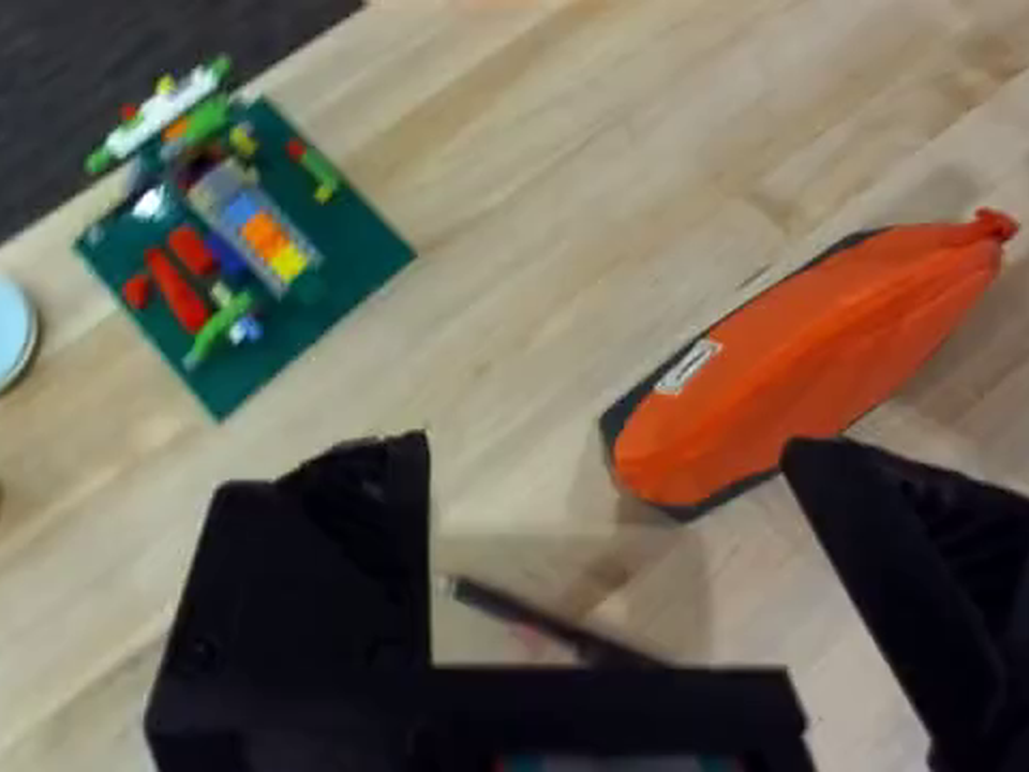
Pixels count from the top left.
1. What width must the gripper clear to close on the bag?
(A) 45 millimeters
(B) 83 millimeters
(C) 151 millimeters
B
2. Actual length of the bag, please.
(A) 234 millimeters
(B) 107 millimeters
A
